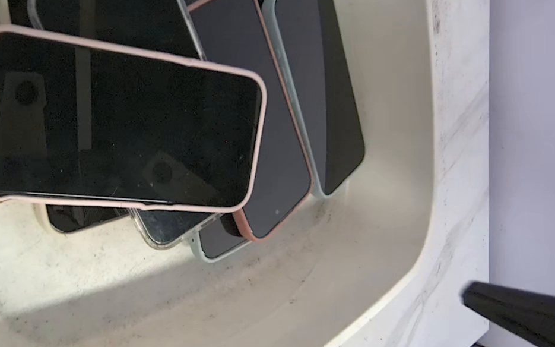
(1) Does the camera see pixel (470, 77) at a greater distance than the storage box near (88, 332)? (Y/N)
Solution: Y
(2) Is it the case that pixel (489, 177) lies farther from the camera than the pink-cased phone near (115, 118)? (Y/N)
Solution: Y
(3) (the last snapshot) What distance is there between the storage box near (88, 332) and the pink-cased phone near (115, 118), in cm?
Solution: It's about 12.1 centimeters.
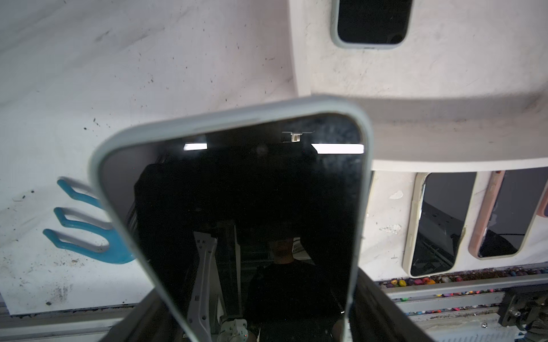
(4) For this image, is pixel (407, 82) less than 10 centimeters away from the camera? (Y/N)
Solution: N
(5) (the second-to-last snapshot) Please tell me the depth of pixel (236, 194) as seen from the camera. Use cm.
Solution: That's 24.6 centimeters.
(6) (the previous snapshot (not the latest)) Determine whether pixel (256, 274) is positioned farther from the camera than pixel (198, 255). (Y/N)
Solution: Y
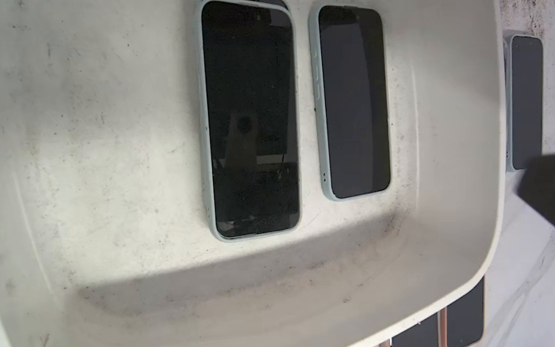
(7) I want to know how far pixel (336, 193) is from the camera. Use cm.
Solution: 30.1 centimeters, roughly.
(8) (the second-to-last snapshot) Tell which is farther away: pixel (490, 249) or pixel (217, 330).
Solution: That would be pixel (490, 249).
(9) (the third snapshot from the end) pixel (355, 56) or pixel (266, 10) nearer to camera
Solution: Should be pixel (266, 10).
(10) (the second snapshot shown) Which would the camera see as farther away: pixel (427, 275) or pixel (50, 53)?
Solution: Looks like pixel (427, 275).
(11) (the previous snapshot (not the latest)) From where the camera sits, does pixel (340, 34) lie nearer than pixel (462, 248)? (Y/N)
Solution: Y
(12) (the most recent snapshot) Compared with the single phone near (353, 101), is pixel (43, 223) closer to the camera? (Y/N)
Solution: Y
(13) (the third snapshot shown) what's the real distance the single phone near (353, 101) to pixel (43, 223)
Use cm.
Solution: roughly 25.3 centimeters
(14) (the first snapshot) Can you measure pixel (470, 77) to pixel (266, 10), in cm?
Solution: ~45.4 centimeters
